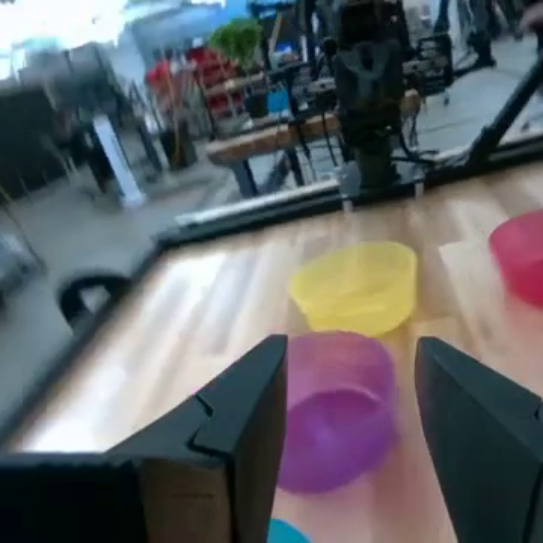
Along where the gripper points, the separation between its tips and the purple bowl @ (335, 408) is 20.6 centimetres.
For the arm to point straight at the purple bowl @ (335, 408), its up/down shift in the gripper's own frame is 15.7 centimetres down.
